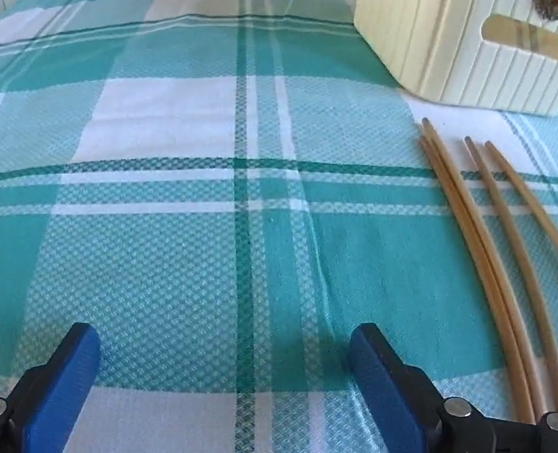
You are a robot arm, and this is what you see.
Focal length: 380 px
depth from camera for the surface at [178, 199]
=> 0.153 metres.
Is there a checked tablecloth in this image?
=> Yes.
